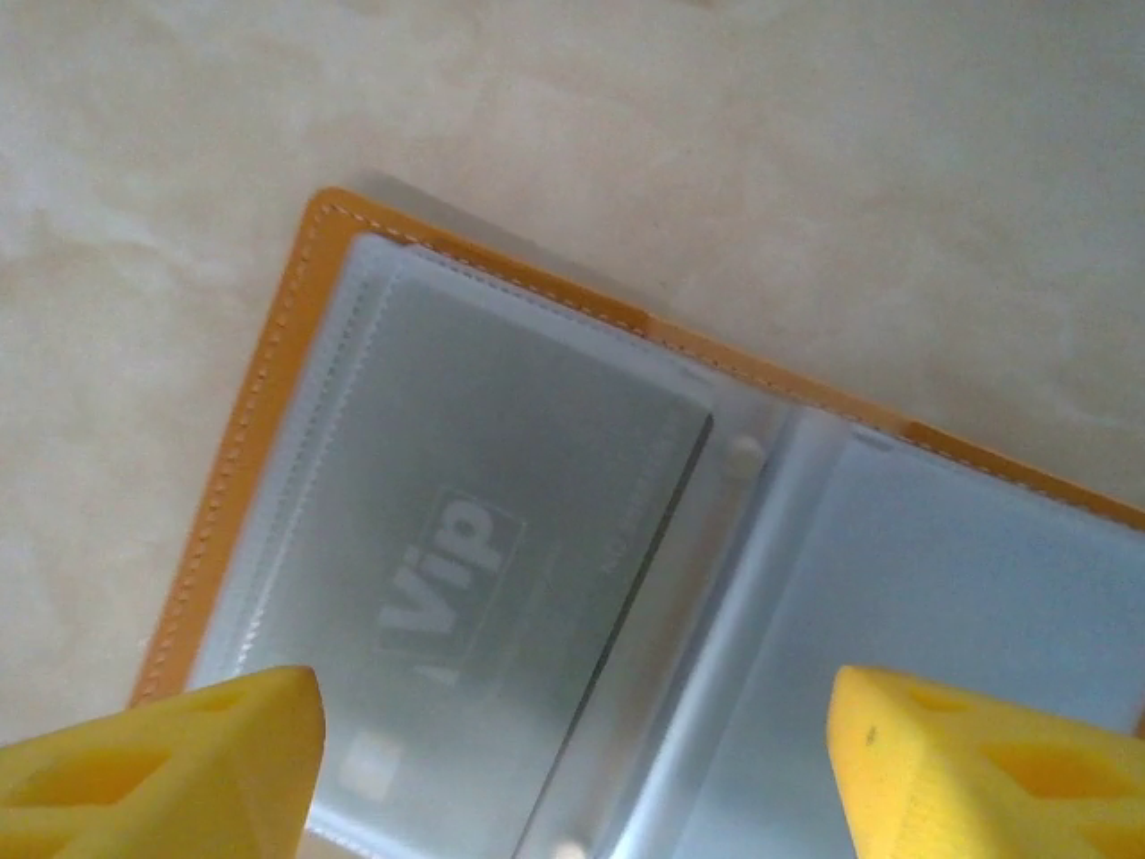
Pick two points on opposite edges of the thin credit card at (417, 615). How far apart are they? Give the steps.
True size ≈ 9.1 cm
Endpoints: (334, 818), (545, 305)
Apparent size = √((545 - 334)² + (818 - 305)²) = 555 px
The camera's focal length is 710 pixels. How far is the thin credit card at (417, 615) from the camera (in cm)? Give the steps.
Depth = focal length · true size / apparent size = 710 · 9.1 / 555 = 11.6 cm
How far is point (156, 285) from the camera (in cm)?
12.6
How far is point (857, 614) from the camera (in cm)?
10.5
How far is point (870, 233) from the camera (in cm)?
11.3
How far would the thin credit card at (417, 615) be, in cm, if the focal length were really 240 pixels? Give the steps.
Depth = focal length · true size / apparent size = 240 · 9.1 / 555 = 3.9 cm
